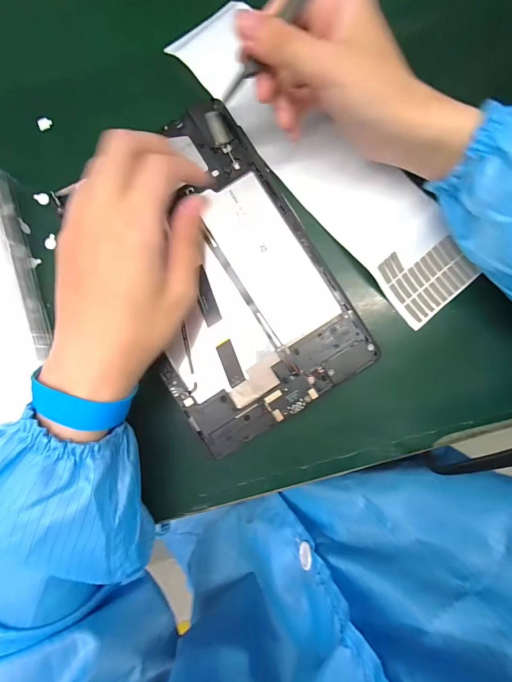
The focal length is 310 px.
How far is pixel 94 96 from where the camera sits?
466 millimetres

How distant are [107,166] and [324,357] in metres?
0.183

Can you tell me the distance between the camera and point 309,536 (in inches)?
10.72

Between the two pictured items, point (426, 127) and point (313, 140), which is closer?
point (426, 127)

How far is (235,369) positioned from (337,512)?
16.1cm

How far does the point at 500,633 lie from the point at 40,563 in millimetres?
249

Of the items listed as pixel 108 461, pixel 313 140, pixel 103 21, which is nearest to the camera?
pixel 108 461

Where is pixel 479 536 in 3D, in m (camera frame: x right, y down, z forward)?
(0.138, 0.122, 0.193)

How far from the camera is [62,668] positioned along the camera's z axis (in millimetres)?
200

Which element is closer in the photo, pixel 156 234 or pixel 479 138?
pixel 156 234

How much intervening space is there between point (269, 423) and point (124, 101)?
569 millimetres

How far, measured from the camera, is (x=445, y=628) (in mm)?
174

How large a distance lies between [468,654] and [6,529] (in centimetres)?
25.0

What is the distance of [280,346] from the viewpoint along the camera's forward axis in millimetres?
237

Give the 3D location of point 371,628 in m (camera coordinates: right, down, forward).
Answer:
(0.068, 0.168, 0.182)

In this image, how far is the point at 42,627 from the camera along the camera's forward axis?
0.204 m

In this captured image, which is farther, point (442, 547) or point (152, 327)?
point (442, 547)

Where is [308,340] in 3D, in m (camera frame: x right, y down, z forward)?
(0.040, 0.000, 0.239)

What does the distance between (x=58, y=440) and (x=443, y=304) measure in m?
0.297

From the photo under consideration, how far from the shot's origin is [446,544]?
8.08 inches

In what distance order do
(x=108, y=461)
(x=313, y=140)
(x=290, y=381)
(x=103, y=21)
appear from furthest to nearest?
(x=103, y=21) > (x=313, y=140) > (x=290, y=381) > (x=108, y=461)

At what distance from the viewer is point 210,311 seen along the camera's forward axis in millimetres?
241

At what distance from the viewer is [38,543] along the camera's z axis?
0.171 m
